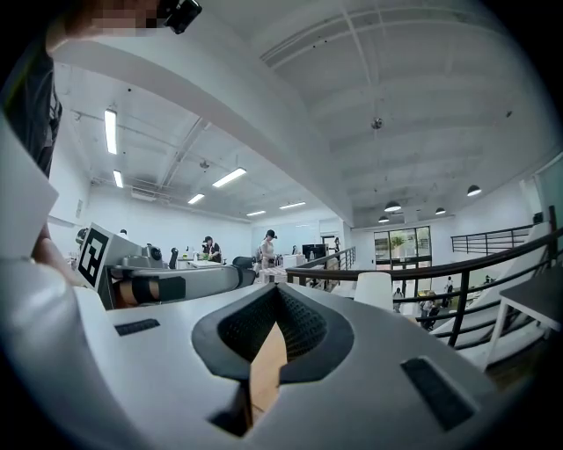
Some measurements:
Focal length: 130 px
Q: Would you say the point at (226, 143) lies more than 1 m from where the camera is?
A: yes
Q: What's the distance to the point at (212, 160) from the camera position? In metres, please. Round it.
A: 3.6
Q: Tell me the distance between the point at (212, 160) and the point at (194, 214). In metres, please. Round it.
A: 3.5
